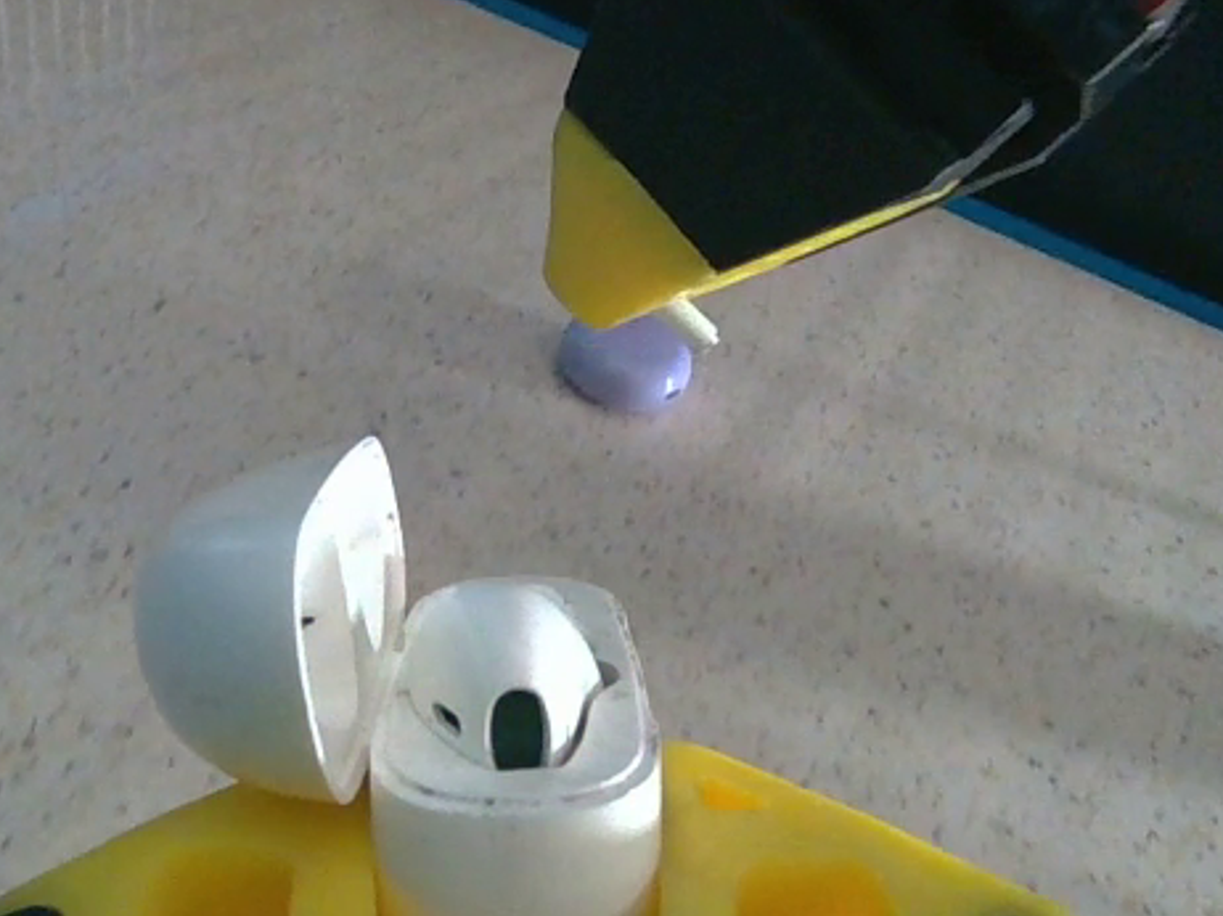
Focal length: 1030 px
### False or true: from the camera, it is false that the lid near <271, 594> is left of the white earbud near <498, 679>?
false

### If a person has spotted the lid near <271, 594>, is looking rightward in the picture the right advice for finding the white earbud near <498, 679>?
yes

